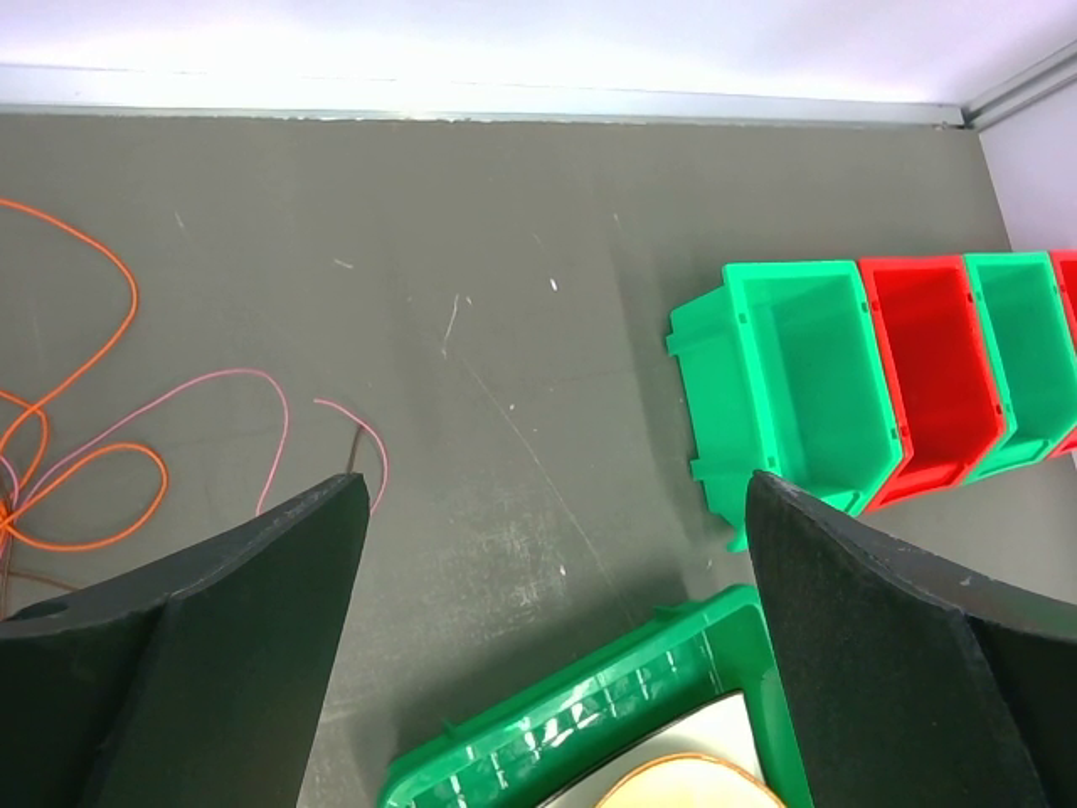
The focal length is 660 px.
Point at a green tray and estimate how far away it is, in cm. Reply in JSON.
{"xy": [786, 394], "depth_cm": 51.0}
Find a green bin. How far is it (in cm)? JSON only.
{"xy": [1015, 285], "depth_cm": 57.3}
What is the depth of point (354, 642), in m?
0.354
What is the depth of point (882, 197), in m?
0.607
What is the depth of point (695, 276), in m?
0.495
